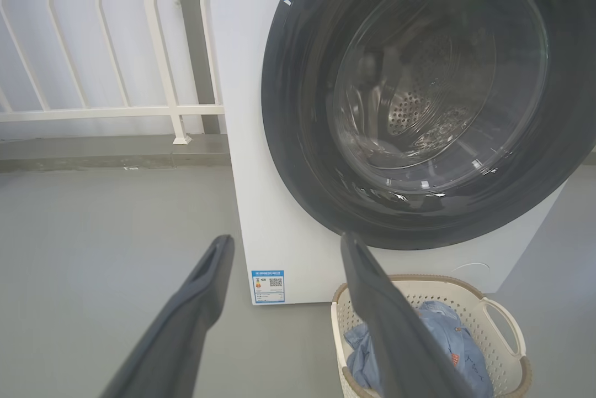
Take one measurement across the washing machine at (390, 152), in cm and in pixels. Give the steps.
Actual size ≈ 51.3 cm
Endpoints: (230, 152), (589, 152)
Size in pixels = 589 - 230 = 359 px
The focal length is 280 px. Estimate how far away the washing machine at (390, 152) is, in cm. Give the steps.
Depth = focal length × actual size / size in pixels = 280 × 51.3 / 359 = 40.0 cm
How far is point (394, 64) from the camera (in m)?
0.396
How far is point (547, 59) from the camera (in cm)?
33.8
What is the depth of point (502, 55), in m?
0.371
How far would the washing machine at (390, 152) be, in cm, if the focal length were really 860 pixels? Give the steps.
Depth = focal length × actual size / size in pixels = 860 × 51.3 / 359 = 122.9 cm
